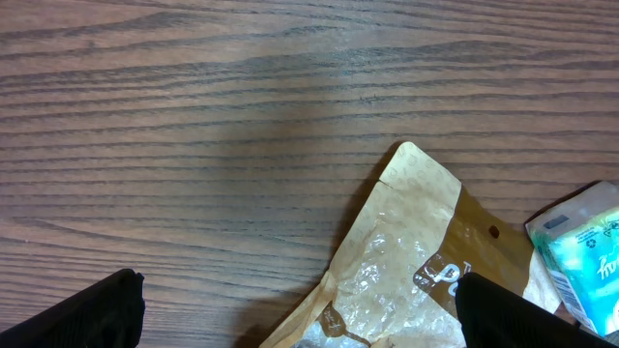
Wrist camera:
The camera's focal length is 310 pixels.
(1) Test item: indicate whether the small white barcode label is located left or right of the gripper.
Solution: right
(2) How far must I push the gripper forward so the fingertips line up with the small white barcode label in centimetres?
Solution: 6.7
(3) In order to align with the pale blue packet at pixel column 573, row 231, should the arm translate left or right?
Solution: right
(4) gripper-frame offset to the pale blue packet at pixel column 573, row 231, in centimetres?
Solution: 14.1 right, 2.5 down, 6.6 forward
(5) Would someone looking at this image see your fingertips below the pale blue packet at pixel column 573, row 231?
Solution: yes
